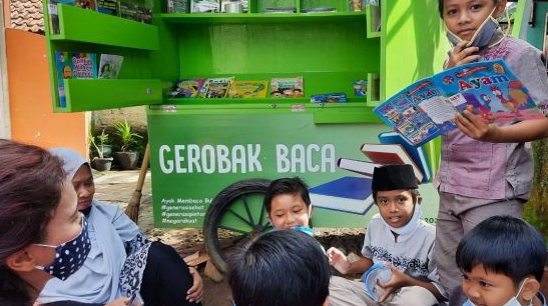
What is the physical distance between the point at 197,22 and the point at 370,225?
2247 millimetres

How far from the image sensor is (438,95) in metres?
1.55

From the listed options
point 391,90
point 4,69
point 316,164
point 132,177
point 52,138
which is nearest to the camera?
point 391,90

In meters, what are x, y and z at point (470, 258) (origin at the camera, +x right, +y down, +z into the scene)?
(0.61, 0.33, 1.45)

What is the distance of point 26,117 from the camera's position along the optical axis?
562cm

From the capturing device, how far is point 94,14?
255 cm

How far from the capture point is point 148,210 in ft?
18.5

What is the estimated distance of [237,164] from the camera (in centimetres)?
334

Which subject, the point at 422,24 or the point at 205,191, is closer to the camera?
the point at 422,24

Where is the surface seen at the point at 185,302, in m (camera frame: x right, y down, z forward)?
(-0.41, 0.69, 2.21)

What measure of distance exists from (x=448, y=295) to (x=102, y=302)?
1.46m

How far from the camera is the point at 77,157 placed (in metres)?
2.14

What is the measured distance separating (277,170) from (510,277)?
2.04 m

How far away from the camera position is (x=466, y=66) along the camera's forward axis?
1373 millimetres

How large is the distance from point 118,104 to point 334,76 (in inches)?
68.3

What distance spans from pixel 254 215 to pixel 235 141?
1.79 feet

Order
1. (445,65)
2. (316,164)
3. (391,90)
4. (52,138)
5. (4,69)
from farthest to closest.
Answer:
(52,138), (4,69), (316,164), (391,90), (445,65)

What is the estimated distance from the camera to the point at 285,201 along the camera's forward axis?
2.13m

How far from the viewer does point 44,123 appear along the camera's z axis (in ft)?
19.6

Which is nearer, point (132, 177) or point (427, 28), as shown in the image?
point (427, 28)

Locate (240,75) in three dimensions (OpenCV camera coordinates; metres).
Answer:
(-0.27, -0.64, 3.92)

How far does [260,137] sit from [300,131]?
0.28 metres
